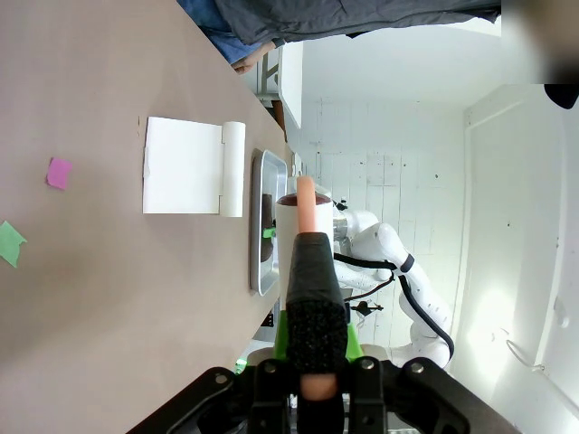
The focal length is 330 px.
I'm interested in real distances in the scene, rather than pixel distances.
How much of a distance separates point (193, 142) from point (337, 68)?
3215 millimetres

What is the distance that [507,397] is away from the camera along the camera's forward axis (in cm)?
212.7

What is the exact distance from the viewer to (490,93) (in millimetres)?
2819

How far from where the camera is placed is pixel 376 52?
267.3 centimetres

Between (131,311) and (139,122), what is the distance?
192mm

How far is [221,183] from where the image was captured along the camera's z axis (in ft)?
1.18

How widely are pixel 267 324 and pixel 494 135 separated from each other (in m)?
2.82

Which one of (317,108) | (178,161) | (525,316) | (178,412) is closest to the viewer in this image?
(178,412)

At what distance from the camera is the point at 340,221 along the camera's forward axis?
2.866 feet

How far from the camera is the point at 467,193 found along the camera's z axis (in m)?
3.54

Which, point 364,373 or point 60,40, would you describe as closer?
point 364,373

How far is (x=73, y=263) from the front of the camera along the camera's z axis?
21.8 centimetres

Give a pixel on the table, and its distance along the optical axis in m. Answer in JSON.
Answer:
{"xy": [91, 299], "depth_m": 0.239}

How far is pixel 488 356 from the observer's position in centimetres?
264.5

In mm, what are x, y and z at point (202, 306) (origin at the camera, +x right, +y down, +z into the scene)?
(-133, 129, 481)

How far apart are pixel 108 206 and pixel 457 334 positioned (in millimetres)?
4243

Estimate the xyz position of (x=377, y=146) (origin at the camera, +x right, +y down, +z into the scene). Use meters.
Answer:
(1.036, -0.880, 3.696)

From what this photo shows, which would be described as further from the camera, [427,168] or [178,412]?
[427,168]
